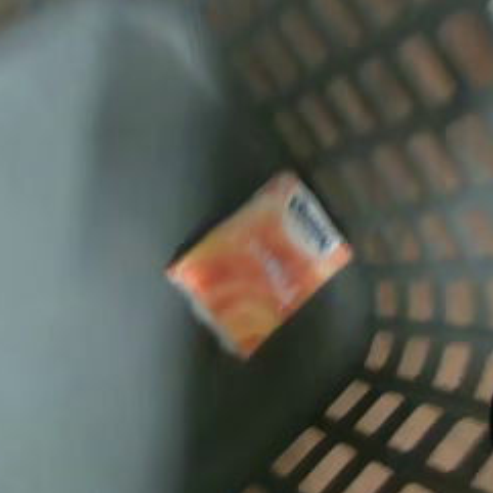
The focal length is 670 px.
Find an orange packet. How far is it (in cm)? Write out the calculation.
Pixel: (254, 269)
Edges: (201, 318), (325, 211)
Apparent span = √((325 - 201)² + (318 - 211)²) = 164 px
Real span ≈ 7.8 cm
Distance = focal length × real span / apparent span = 670 × 7.8 / 164 = 31.9 cm
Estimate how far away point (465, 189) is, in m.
0.255
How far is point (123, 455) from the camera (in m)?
0.294
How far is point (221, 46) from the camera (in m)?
0.325
